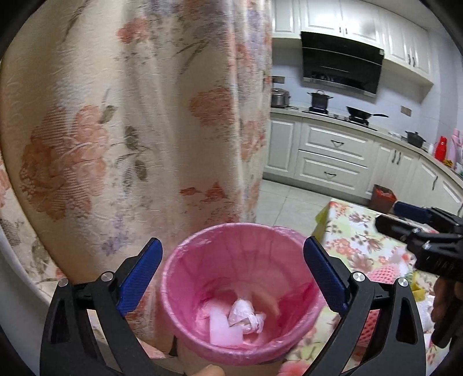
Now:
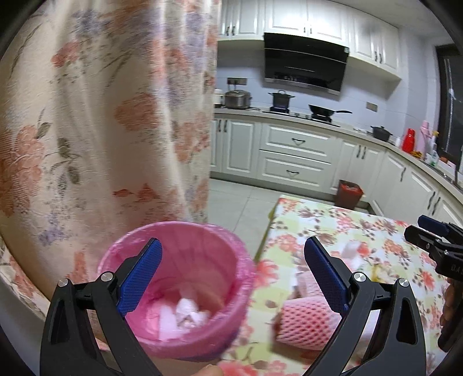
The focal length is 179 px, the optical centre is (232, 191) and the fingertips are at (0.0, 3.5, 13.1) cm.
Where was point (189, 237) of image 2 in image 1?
[257, 239]
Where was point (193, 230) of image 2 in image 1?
[263, 232]
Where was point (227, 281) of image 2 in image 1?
[290, 283]
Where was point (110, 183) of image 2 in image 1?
[178, 180]
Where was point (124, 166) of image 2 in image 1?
[195, 162]
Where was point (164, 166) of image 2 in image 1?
[235, 165]
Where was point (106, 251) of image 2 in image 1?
[171, 254]
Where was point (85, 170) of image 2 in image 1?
[153, 165]
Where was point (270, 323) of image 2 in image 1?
[331, 323]
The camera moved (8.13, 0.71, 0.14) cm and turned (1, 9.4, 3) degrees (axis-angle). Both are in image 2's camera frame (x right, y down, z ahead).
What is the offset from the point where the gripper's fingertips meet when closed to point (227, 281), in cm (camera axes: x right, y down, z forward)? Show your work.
In image 1: (290, 283)
Lens distortion: too large to triangulate
Depth ≈ 31.8 cm
Right of the camera ≈ -1.1 cm
Down from the camera ≈ 17.5 cm
From the fingertips = (right, down, depth) - fingertips = (-1.1, 17.5, 31.8) - (0.0, 3.5, 13.1) = (-1.1, 14.0, 18.7) cm
Between the fingers? no
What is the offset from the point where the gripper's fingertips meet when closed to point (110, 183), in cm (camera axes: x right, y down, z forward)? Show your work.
In image 1: (178, 180)
Lens distortion: too large to triangulate
Depth ≈ 25.8 cm
Right of the camera ≈ -21.3 cm
Down from the camera ≈ -1.5 cm
From the fingertips = (right, down, depth) - fingertips = (-21.3, -1.5, 25.8) - (0.0, 3.5, 13.1) = (-21.3, -5.0, 12.7) cm
Between the fingers? no
